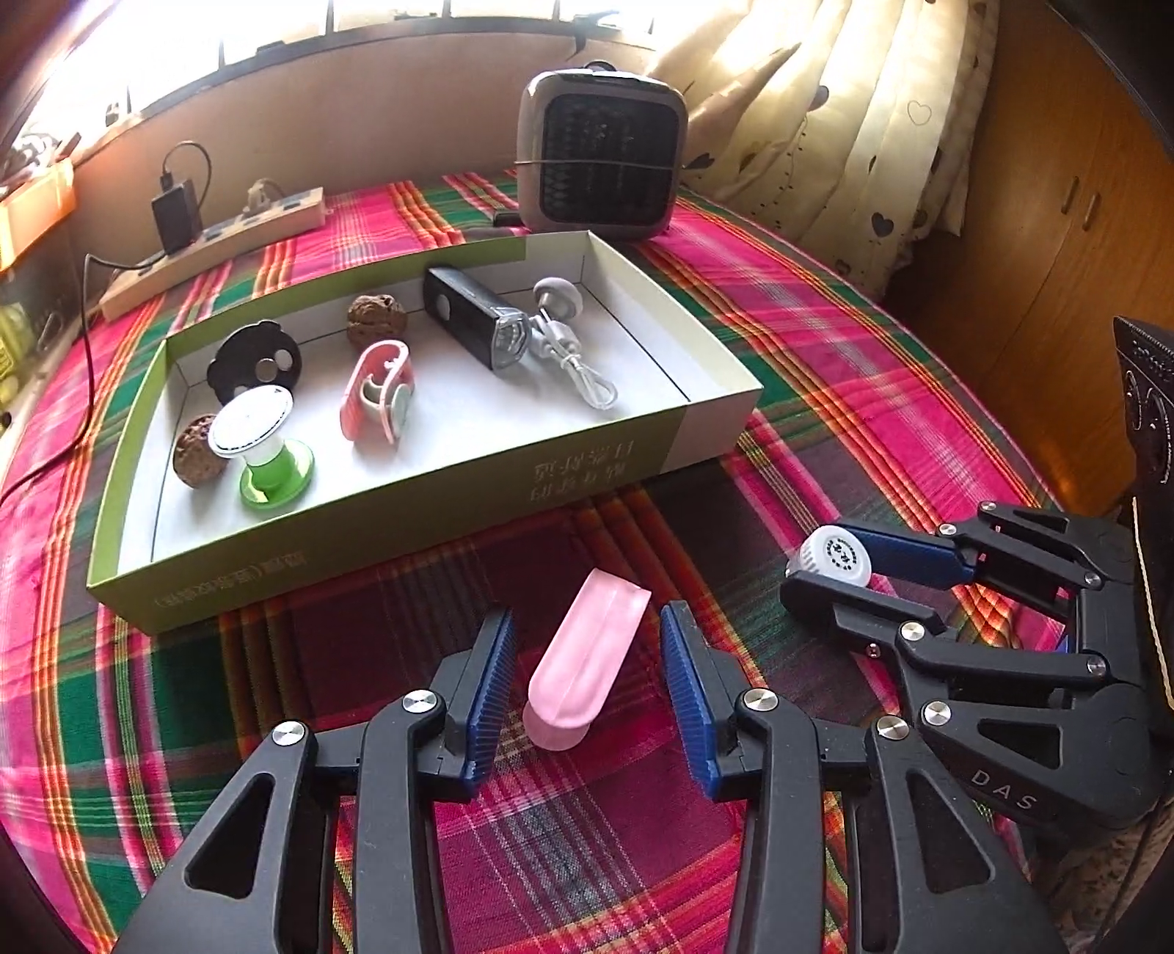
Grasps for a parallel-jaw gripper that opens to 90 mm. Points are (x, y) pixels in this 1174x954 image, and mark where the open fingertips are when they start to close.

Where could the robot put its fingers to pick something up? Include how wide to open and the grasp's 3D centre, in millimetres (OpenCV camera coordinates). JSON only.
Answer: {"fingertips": [[514, 637], [646, 699]], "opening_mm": 41, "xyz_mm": [-2, 47, 118]}

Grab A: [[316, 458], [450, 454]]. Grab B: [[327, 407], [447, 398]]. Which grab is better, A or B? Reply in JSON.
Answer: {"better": "B", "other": "blocked"}

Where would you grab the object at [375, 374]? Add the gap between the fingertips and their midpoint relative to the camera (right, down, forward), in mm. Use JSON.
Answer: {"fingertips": [[337, 406], [437, 406]], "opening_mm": 45, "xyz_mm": [-82, -38, 169]}

